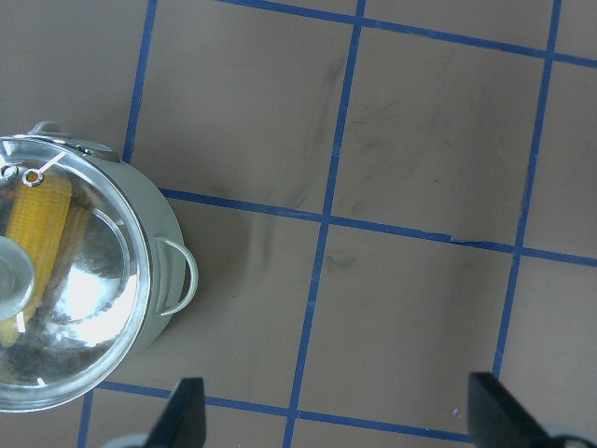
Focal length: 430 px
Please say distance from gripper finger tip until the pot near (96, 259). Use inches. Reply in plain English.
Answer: About 15.3 in straight-line.
